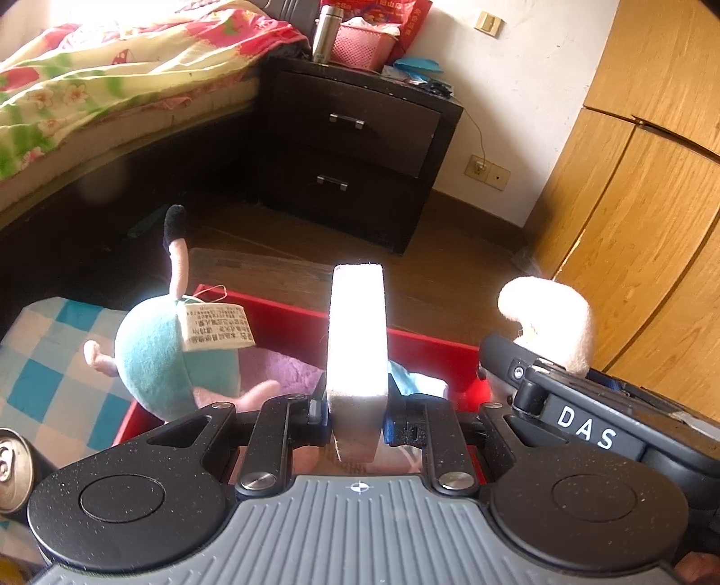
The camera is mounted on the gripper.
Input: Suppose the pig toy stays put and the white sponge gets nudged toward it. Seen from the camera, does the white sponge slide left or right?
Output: left
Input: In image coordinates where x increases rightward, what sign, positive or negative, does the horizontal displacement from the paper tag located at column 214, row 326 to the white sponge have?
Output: positive
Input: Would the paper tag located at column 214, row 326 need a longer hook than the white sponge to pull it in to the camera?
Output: yes
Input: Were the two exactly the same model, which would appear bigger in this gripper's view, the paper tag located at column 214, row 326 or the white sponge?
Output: the white sponge
